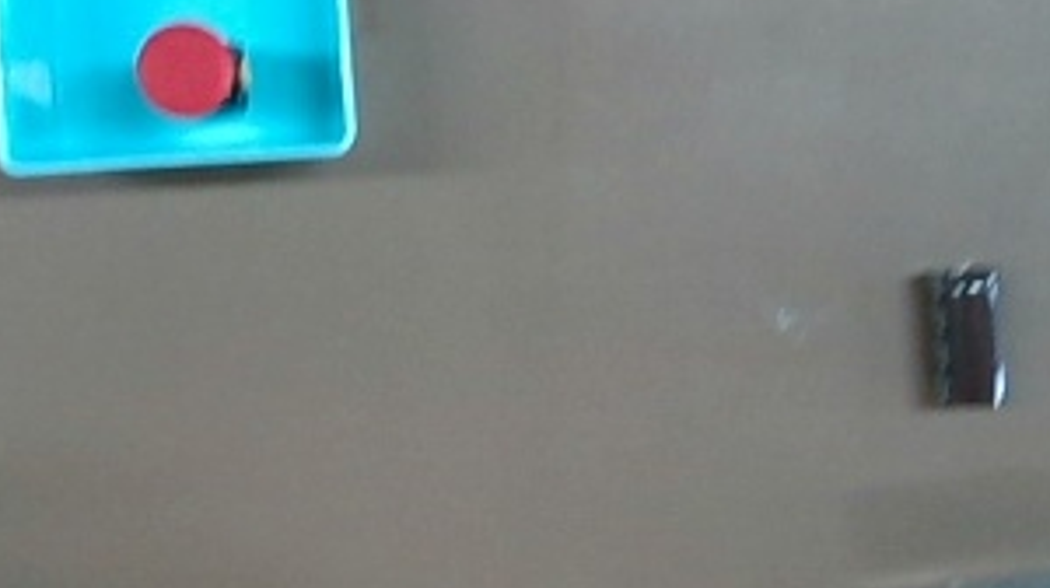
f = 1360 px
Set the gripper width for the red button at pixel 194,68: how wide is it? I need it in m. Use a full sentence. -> The physical width of the red button at pixel 194,68 comes out to 0.041 metres.
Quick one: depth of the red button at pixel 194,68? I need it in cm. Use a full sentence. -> The distance between the lens and the red button at pixel 194,68 is 53.4 centimetres.
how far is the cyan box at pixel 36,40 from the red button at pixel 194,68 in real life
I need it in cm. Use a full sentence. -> The red button at pixel 194,68 and the cyan box at pixel 36,40 are 9.8 centimetres apart.
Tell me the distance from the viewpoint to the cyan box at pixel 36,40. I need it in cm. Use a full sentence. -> The cyan box at pixel 36,40 lies at roughly 59.0 centimetres from the camera.
